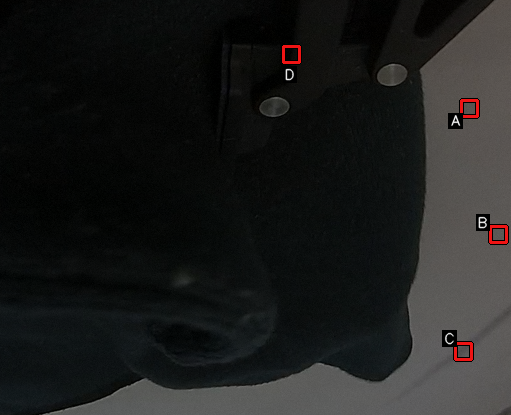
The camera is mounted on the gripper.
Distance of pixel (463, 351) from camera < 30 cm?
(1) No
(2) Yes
(1) No
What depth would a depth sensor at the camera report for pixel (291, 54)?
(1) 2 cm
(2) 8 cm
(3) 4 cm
(2) 8 cm
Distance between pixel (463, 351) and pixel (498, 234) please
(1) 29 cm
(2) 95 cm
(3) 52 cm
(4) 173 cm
(1) 29 cm
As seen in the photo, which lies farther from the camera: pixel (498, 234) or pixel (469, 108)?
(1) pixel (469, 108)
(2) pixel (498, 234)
(2) pixel (498, 234)
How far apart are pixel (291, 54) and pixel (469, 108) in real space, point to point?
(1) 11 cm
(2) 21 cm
(2) 21 cm
